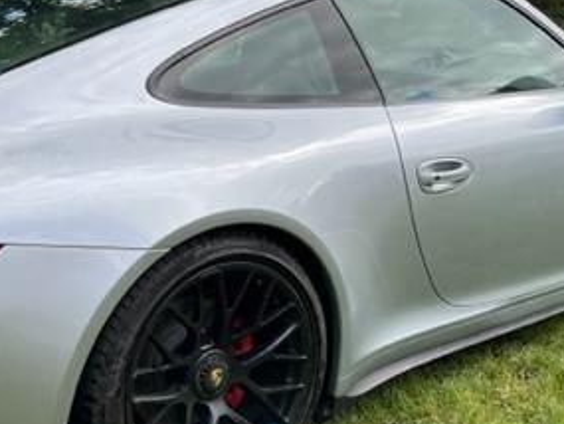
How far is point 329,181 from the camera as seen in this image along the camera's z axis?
2.61 m

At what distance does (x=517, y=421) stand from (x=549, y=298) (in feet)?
1.67

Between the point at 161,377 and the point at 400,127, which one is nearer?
the point at 161,377

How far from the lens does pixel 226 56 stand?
2.65 metres

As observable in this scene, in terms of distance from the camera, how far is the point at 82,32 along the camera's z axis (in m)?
2.63

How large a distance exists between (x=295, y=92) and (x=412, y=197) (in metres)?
0.41

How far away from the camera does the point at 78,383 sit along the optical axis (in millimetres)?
2194

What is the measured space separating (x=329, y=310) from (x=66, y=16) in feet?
3.40

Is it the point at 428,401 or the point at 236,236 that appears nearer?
the point at 236,236

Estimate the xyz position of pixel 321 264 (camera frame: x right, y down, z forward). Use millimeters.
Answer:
(96, 129, 2614)

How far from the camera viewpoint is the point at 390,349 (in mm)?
2859

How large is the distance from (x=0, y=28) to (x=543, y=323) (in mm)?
2098

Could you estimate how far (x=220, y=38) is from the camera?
2.66m

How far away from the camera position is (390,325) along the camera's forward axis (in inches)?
112

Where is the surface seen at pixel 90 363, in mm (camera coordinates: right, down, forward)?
(-406, 320, 2204)

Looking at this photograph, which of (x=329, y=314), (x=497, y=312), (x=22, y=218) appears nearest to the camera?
(x=22, y=218)

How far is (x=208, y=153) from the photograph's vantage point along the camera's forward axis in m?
2.43

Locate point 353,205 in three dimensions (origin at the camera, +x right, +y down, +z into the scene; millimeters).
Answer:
(174, -15, 2660)

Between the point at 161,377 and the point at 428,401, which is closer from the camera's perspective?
the point at 161,377

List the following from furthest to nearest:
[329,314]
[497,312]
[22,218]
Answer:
[497,312]
[329,314]
[22,218]

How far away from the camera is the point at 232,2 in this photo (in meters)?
2.74

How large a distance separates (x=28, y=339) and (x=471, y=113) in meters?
1.51

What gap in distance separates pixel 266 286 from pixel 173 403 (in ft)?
1.19
